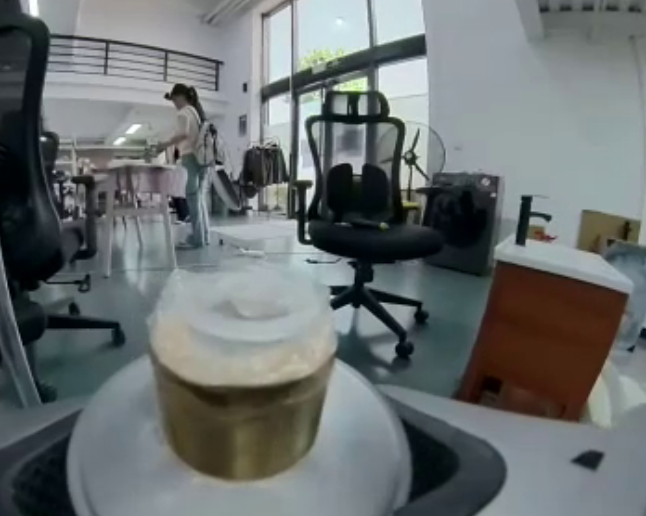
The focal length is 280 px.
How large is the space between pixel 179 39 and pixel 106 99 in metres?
2.047

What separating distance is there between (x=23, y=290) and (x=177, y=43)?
6328mm

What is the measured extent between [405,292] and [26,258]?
1.887 metres

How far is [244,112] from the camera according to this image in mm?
4996

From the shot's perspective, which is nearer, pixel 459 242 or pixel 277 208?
pixel 459 242

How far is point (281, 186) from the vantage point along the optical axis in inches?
200.89

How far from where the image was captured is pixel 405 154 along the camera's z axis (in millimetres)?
3143

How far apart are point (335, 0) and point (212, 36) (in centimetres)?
294.8

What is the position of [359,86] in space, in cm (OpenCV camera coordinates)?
(62.7, -248.8, 384.5)

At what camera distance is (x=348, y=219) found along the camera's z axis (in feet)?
4.725

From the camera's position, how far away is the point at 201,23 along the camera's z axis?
459.4 centimetres

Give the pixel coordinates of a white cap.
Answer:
(242, 307)

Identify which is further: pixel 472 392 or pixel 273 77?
pixel 273 77

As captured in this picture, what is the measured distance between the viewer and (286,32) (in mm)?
4401

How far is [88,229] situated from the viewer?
2.195 ft

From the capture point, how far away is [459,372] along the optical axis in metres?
1.020

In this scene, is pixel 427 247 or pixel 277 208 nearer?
pixel 427 247

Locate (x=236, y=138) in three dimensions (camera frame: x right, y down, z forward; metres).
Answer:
(-1.658, -2.455, 5.236)
